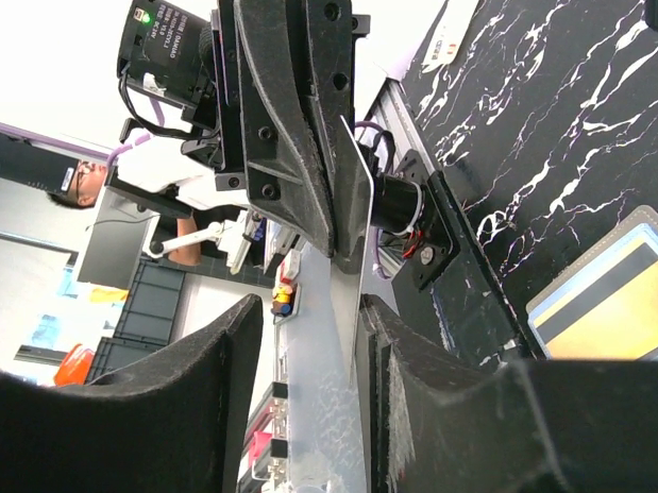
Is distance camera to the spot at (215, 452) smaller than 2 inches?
No.
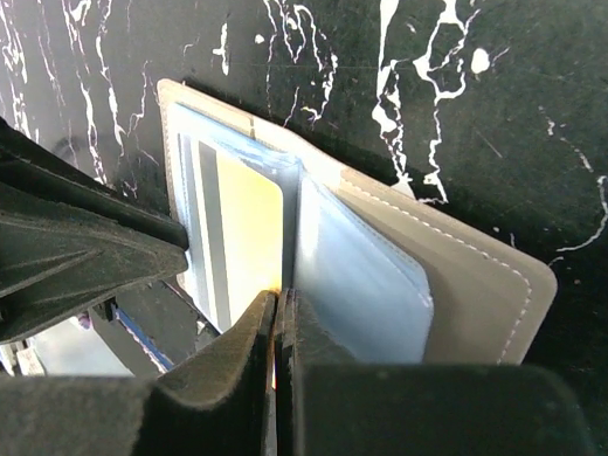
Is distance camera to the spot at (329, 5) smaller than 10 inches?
Yes.
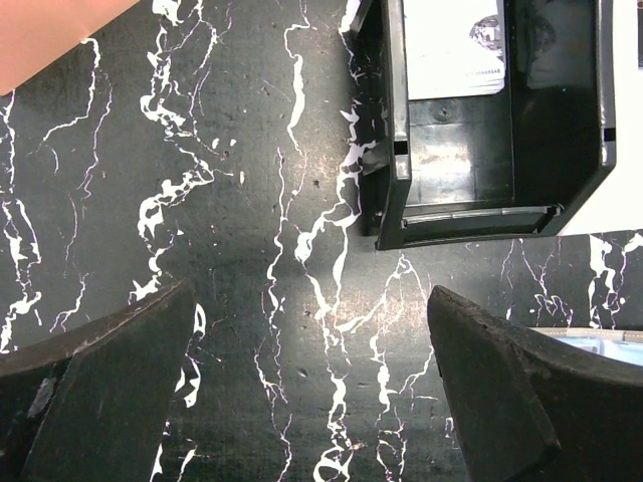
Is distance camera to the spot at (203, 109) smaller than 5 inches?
No.
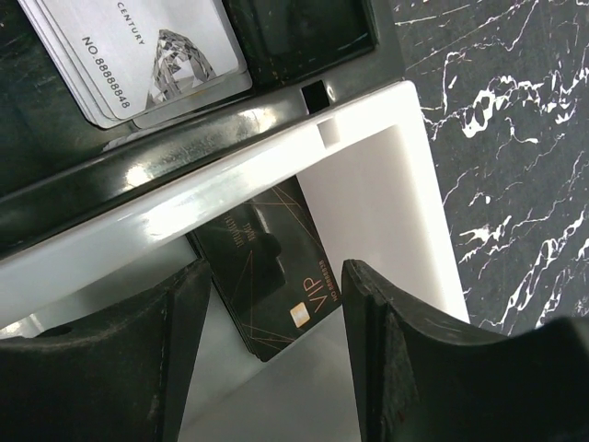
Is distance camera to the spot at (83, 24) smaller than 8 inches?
Yes.
